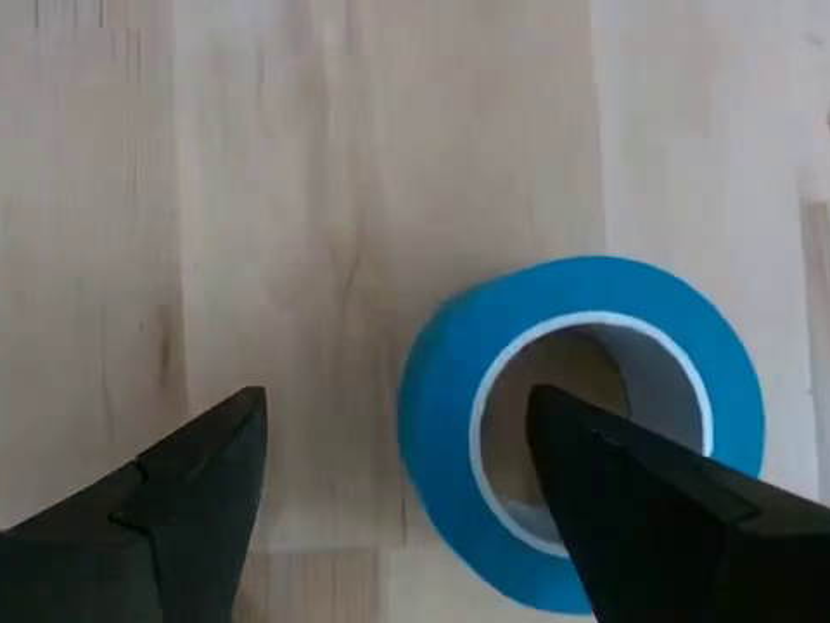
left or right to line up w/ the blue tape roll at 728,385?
Right.

